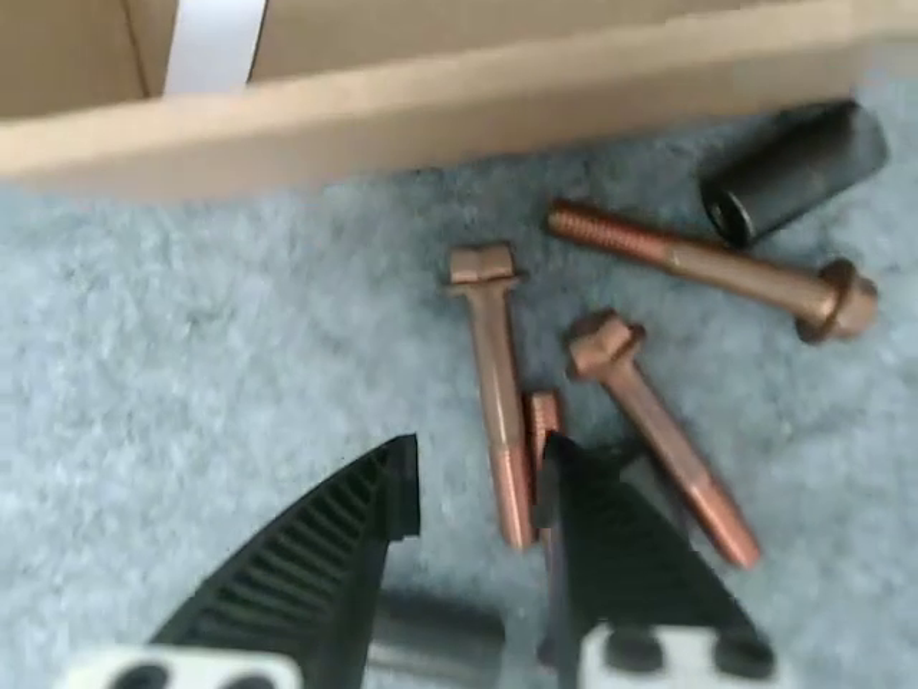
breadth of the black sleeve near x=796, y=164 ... 17 millimetres
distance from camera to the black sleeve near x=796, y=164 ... 138 millimetres
